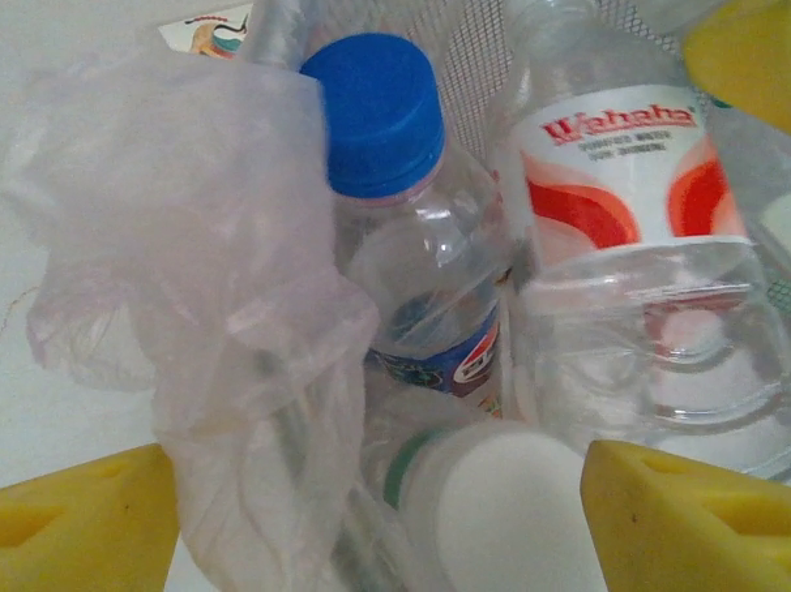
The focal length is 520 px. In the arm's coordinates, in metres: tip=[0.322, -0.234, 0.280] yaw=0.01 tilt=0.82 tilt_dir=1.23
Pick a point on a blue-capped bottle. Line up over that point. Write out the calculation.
Blue-capped bottle: at (420, 227)
Where the gripper would land: (243, 451)
Error right in the picture ≈ 0.016 m
Error up in the picture ≈ 0.055 m
Picture right, in the arm's axes = (cos(yaw), sin(yaw)) = (cos(0.01), sin(0.01)) = (1.000, 0.010)
Picture up, in the arm's axes = (-sin(yaw), cos(yaw)) = (-0.010, 1.000)
Move = error right * picture right + error up * picture up = 0.016 * (1.000, 0.010) + 0.055 * (-0.010, 1.000) = (0.015, 0.055) m
New position = tip + move = (0.322, -0.234) + (0.015, 0.055) = (0.337, -0.179) m
Length of the move = sqrt(0.015^2 + 0.055^2) = 0.057 m
Already lined up (within 0.02 m)? 0.057 >= 0.02, so no
